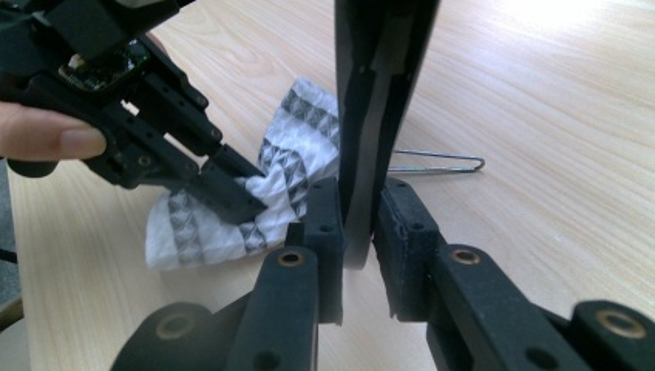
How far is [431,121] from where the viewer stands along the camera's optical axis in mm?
252

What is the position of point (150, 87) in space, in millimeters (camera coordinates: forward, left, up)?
(172, 91, 50)

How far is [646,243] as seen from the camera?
17.5cm

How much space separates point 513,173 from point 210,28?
1.211 feet

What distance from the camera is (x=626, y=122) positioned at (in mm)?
220

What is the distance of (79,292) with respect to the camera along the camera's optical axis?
0.222 meters

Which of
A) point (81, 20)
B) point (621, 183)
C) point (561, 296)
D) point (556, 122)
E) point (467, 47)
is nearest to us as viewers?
point (81, 20)

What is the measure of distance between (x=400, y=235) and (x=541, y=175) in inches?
6.96

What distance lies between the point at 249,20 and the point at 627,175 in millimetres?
386

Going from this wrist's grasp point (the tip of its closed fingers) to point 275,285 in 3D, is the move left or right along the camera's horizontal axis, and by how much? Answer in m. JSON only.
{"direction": "left", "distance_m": 0.018}

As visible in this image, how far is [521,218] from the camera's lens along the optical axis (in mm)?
196

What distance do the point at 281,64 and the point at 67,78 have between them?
0.217 metres

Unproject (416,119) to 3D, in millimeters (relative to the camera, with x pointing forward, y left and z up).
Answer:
(256, -68, 50)

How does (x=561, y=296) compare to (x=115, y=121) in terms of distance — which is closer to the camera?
(x=115, y=121)

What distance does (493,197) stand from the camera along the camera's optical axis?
20.7 centimetres

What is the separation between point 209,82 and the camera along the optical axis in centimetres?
33.7

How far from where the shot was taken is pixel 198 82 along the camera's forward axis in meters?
0.340

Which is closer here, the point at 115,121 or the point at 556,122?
the point at 115,121

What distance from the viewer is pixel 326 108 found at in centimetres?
19.8

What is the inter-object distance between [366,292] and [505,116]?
0.163 metres

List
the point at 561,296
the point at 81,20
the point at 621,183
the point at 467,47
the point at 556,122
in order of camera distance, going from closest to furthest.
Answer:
1. the point at 81,20
2. the point at 561,296
3. the point at 621,183
4. the point at 556,122
5. the point at 467,47

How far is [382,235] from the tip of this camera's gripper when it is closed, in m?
0.022

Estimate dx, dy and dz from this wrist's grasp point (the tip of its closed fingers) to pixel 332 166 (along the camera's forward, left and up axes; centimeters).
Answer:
(8.3, 0.5, 1.7)

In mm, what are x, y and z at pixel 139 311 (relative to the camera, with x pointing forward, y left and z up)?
(205, 115, -78)

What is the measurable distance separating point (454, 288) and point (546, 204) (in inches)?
6.79

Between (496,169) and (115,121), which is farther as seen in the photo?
(496,169)

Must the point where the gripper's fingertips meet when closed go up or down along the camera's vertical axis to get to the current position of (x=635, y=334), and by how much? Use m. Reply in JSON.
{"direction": "down", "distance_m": 0.016}
